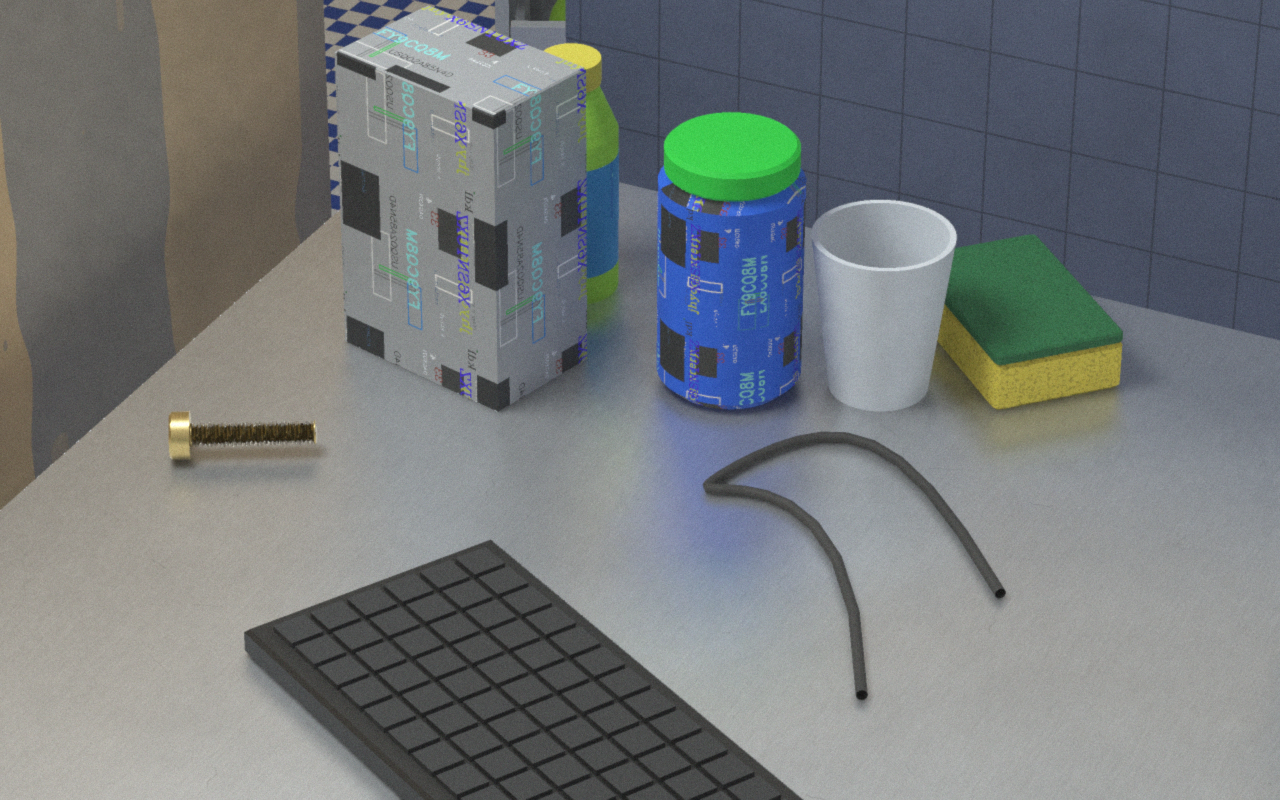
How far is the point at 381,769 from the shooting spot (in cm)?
183.1

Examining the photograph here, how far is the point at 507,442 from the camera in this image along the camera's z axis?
2064 millimetres

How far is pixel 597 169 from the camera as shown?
213.8 cm

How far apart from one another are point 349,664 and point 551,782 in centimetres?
12.2

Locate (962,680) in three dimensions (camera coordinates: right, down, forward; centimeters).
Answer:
(14.1, 12.3, 189.9)

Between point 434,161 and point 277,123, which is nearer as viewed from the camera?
point 434,161

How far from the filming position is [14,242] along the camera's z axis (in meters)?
2.097

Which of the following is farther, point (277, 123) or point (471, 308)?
point (277, 123)

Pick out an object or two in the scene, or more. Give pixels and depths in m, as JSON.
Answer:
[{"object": "cup", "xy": [881, 299], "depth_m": 2.047}, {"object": "bolt", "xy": [231, 435], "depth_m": 2.045}]

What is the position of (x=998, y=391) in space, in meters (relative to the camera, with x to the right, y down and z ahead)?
(0.172, -0.004, 2.083)

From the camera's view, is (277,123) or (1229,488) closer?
(1229,488)

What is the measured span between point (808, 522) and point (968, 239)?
47.4 cm

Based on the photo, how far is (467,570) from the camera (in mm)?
1943

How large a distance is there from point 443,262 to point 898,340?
0.220 meters

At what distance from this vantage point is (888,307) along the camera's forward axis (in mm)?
2050

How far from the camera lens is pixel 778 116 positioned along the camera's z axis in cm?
245.4

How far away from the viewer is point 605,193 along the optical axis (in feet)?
7.049

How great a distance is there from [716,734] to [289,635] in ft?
0.649
